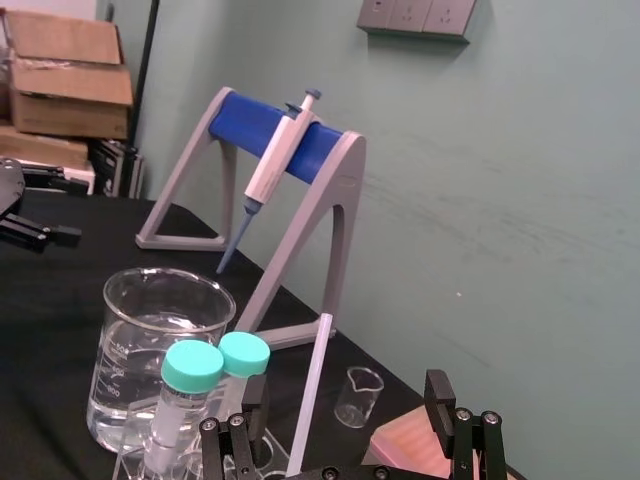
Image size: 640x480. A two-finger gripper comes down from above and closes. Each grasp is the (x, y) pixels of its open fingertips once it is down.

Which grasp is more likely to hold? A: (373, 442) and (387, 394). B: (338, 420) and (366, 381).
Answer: B

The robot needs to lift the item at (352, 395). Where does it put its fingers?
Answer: [[329, 387], [382, 414]]

